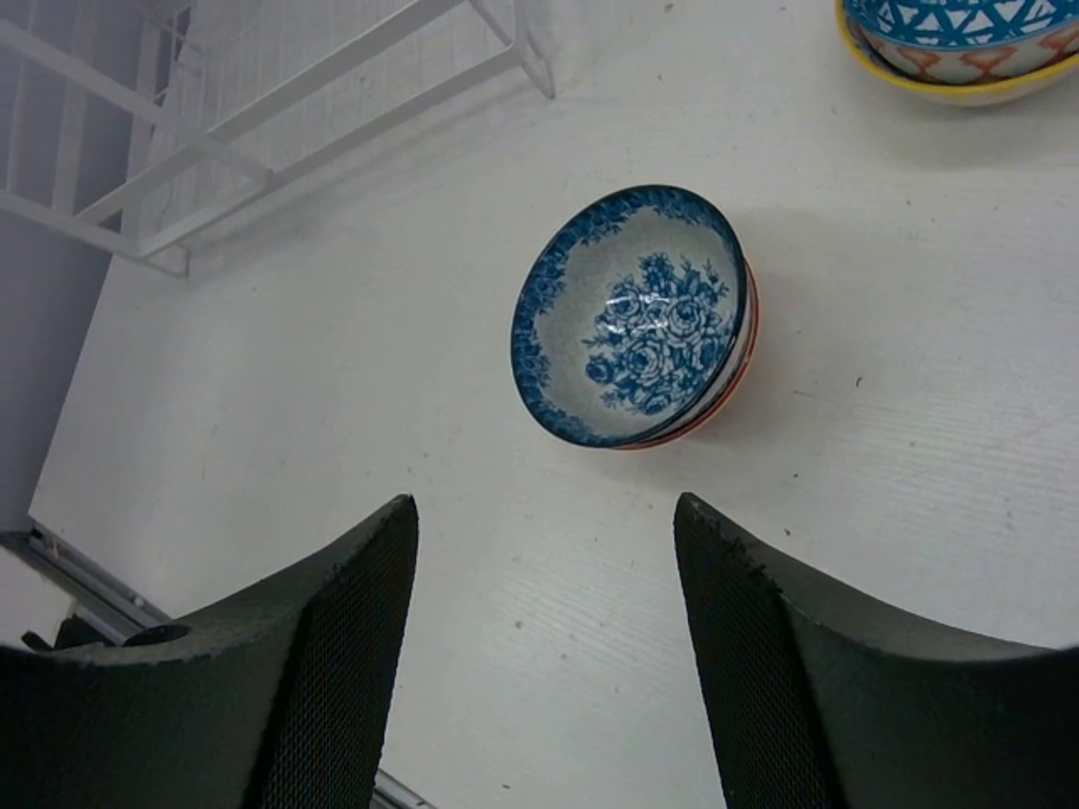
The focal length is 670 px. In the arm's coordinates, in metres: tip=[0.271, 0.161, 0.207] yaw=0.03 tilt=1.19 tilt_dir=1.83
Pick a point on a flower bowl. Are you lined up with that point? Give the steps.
Flower bowl: pixel (1014, 88)
Going straight down, the gripper lands at: (757, 539)
Gap right in the picture ≈ 0.123 m
Gap up in the picture ≈ 0.165 m
Picture right, in the arm's axes = (cos(yaw), sin(yaw)) = (cos(0.03), sin(0.03)) = (1.000, 0.030)
Picture up, in the arm's axes = (-sin(yaw), cos(yaw)) = (-0.030, 1.000)
Move = gap right × picture right + gap up × picture up = 0.123 × (1.000, 0.030) + 0.165 × (-0.030, 1.000) = (0.118, 0.169) m
New position = tip + move = (0.271, 0.161) + (0.118, 0.169) = (0.389, 0.330) m
Distance to move = √(0.118² + 0.169²) = 0.206 m
Lined up (within 0.02 m)? 0.206 ≥ 0.02, so no
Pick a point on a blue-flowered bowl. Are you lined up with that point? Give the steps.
Blue-flowered bowl: pixel (631, 304)
Going straight down, the gripper lands at: (757, 539)
Gap right in the picture ≈ -0.045 m
Gap up in the picture ≈ 0.115 m
Picture right, in the arm's axes = (cos(yaw), sin(yaw)) = (cos(0.03), sin(0.03)) = (1.000, 0.030)
Picture up, in the arm's axes = (-sin(yaw), cos(yaw)) = (-0.030, 1.000)
Move = gap right × picture right + gap up × picture up = -0.045 × (1.000, 0.030) + 0.115 × (-0.030, 1.000) = (-0.048, 0.114) m
New position = tip + move = (0.271, 0.161) + (-0.048, 0.114) = (0.223, 0.275) m
Distance to move = √((-0.048)² + 0.114²) = 0.124 m
Lined up (within 0.02 m)? 0.124 ≥ 0.02, so no
